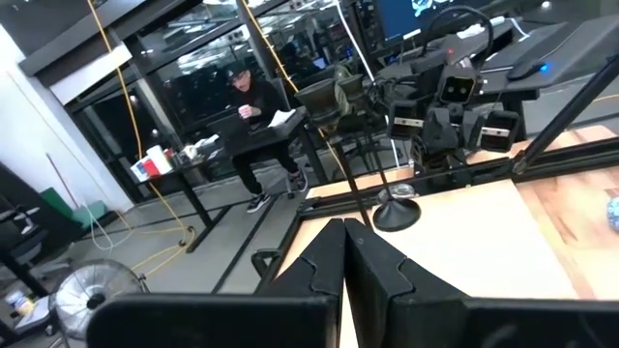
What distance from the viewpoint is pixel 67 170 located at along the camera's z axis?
4.398 m

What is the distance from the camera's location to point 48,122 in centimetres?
420.2

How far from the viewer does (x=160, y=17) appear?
12.019ft

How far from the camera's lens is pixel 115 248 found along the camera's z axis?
12.624 feet

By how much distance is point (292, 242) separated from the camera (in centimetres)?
79.0

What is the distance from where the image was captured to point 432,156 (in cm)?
67.8

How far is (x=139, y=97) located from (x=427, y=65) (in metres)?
4.397

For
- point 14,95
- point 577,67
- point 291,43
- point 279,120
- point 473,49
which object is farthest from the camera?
point 14,95

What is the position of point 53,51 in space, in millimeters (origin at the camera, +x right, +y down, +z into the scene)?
(-3232, -1574, 3868)

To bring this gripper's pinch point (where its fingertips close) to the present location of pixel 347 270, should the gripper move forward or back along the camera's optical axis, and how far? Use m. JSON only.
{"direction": "back", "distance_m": 0.021}

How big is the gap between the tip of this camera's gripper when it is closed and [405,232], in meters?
0.341

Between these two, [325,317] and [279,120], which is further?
[279,120]

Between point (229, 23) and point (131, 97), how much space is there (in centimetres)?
167.6

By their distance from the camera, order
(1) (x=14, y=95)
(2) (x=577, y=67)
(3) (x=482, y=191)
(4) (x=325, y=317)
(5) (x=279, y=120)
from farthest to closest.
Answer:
(1) (x=14, y=95), (5) (x=279, y=120), (2) (x=577, y=67), (3) (x=482, y=191), (4) (x=325, y=317)

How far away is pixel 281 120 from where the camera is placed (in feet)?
8.205

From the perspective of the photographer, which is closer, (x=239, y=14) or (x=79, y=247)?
(x=239, y=14)

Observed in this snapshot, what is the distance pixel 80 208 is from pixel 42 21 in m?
2.467

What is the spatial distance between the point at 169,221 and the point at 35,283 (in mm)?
1408

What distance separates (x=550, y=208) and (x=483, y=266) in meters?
0.337

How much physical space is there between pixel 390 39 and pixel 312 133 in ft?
5.468

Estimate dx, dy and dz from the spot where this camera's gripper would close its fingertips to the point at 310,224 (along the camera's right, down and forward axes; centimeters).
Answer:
(-1.4, 10.7, 72.6)

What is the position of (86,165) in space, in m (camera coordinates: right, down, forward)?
(-3.279, -0.172, 4.502)

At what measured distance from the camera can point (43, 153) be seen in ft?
13.805

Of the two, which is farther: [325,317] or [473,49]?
[473,49]

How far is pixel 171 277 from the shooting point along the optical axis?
2.716m

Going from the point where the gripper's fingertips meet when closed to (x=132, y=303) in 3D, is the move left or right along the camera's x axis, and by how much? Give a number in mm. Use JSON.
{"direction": "left", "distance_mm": 30}

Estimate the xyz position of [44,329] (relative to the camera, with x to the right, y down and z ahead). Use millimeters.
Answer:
(-2242, 1267, 2590)
